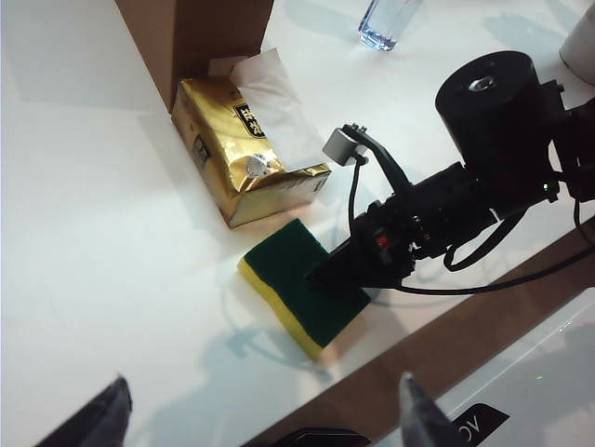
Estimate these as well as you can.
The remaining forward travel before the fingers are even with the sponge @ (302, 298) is 21 centimeters.
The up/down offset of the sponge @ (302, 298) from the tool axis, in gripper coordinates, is 15 centimeters down.
